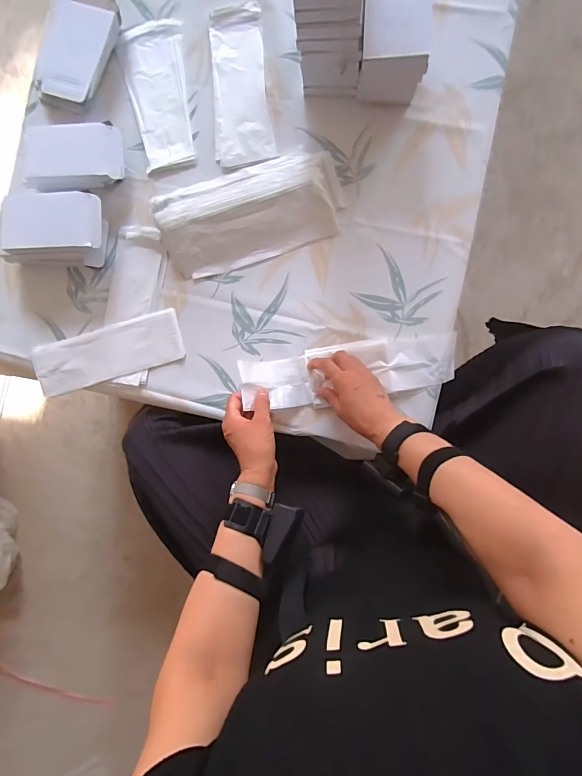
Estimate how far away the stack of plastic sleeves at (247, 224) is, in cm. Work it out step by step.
Edges: (164, 243), (340, 186)
Physical size ≈ 29.5 cm
Size in pixels = √((340 − 164)² + (243 − 186)²) = 185 px
Focal length ≈ 390 px
Distance = focal length × physical size / size in pixels = 390 × 29.5 / 185 = 62.2 cm
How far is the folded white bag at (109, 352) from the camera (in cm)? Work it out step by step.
Edges: (35, 375), (180, 332)
Physical size ≈ 25.2 cm
Size in pixels = √((180 − 35)² + (375 − 332)²) = 151 px
Distance = focal length × physical size / size in pixels = 390 × 25.2 / 151 = 65.1 cm
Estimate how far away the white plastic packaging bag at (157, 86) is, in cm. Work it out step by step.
Edges: (148, 21), (164, 170)
Physical size ≈ 25.6 cm
Size in pixels = √((164 − 148)² + (170 − 21)²) = 150 px
Distance = focal length × physical size / size in pixels = 390 × 25.6 / 150 = 66.6 cm
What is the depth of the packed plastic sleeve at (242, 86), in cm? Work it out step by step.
Edges: (229, 6), (247, 165)
Physical size ≈ 26.6 cm
Size in pixels = √((247 − 229)² + (165 − 6)²) = 160 px
Distance = focal length × physical size / size in pixels = 390 × 26.6 / 160 = 64.8 cm
